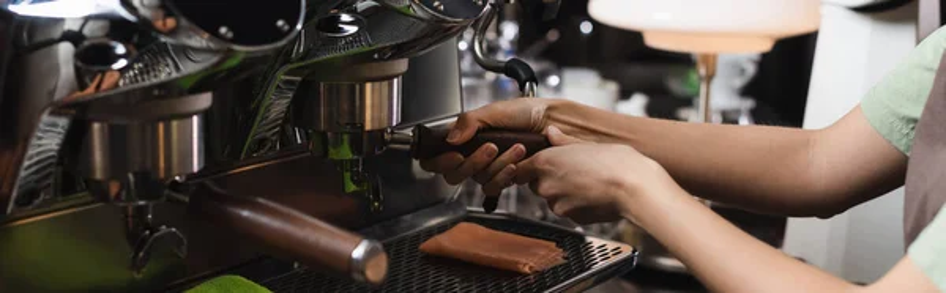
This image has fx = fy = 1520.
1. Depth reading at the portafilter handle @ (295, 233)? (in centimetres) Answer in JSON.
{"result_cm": 84.3}
